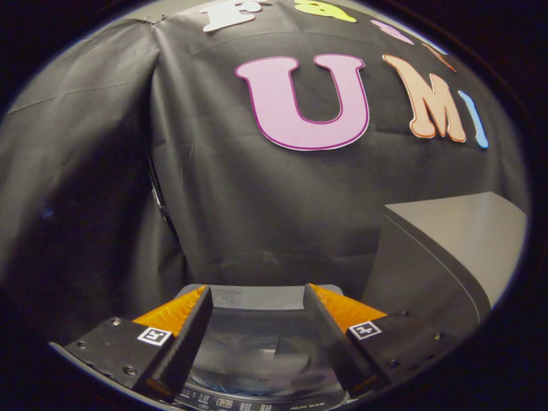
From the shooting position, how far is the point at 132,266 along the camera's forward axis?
0.981ft

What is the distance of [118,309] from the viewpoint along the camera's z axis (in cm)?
24.5

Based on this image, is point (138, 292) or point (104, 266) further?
point (138, 292)

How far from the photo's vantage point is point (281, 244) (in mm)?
324

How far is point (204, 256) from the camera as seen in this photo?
0.34 m

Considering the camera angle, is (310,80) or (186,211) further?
(186,211)

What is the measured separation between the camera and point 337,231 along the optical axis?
1.020 ft

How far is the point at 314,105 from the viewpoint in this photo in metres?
0.25

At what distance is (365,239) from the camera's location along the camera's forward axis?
309mm

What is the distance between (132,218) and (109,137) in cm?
19.4

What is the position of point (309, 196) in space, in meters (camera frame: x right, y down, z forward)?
(0.057, -0.017, 0.296)

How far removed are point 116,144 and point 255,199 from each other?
0.29 metres

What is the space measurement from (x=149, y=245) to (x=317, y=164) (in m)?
0.36

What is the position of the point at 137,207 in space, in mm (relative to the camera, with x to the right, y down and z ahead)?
(-271, 2, 303)

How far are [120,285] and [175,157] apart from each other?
1.116ft

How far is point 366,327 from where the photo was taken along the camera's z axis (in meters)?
0.07

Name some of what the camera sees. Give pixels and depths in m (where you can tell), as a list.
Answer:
- control panel [232, 404]
- black cloth wall [243, 217]: 0.315 m
- grey box-like cabinet [448, 240]
- washing machine [254, 354]
